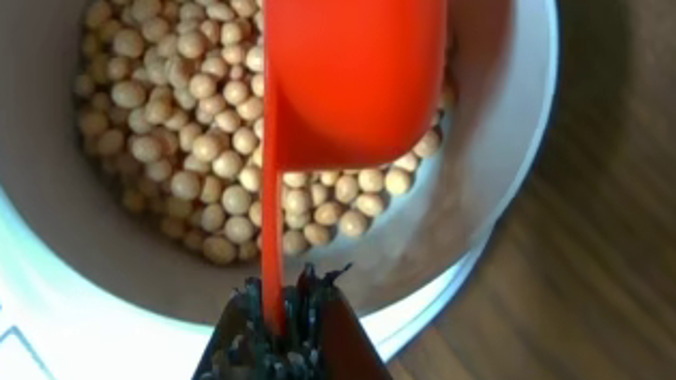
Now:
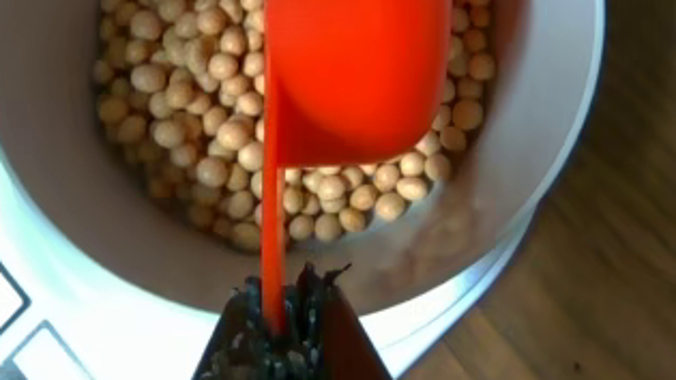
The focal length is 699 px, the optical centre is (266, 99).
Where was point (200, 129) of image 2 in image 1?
[176, 145]
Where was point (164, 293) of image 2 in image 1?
[138, 301]
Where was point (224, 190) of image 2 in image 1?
[197, 202]
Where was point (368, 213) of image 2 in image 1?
[332, 228]
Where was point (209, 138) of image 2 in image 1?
[184, 153]
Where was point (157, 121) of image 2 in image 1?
[135, 136]
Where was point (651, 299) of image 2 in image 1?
[595, 323]
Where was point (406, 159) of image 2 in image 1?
[367, 176]
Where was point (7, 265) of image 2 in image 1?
out of view
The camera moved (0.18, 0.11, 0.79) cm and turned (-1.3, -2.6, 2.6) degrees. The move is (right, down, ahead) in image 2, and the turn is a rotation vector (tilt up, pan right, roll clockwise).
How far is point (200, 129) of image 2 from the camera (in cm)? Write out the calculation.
Match in image 1: (176, 145)
Lens distortion: small
Corrected for the turn = (176, 145) rotated by (1.3, 2.6, -2.6) degrees = (210, 132)
Shift in x = 210 - 200 = 10 px
Pixels from centre = 210 - 266 = -56 px
Depth = (focal length * move right - pixels from centre * move ahead) / shift = (699 * 0.18 - (-56) * 0.79) / 10 = (125.82 - (-44.24)) / 10 = 170.06 / 10 = 17.0 cm
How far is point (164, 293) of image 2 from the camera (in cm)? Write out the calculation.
Match in image 1: (138, 301)
Lens distortion: small
Corrected for the turn = (138, 301) rotated by (1.3, 2.6, -2.6) degrees = (180, 287)
Shift in x = 180 - 164 = 16 px
Pixels from centre = 180 - 266 = -86 px
Depth = (focal length * move right - pixels from centre * move ahead) / shift = (699 * 0.18 - (-86) * 0.79) / 16 = (125.82 - (-67.94)) / 16 = 193.76 / 16 = 12.1 cm
